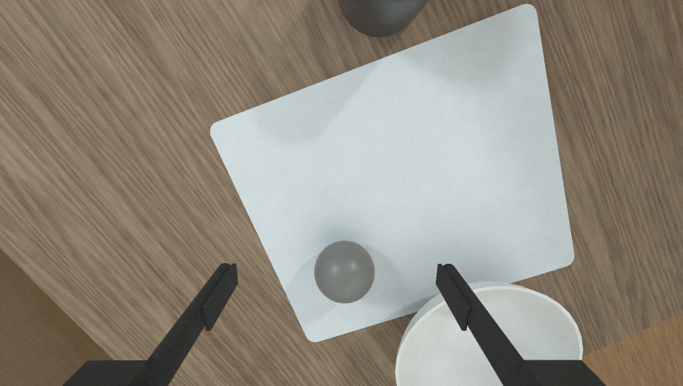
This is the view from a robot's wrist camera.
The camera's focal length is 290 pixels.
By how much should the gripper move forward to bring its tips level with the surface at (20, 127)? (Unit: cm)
Around 13.4 cm to go.

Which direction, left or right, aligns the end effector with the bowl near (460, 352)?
Right, no doubt.

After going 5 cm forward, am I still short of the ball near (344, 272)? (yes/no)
Yes

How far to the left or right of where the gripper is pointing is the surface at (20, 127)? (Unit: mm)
Best guess: 288 mm left.

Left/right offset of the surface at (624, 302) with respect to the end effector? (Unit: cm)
About 31.5 cm right.

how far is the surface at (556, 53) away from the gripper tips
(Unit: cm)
26.6 cm, roughly.

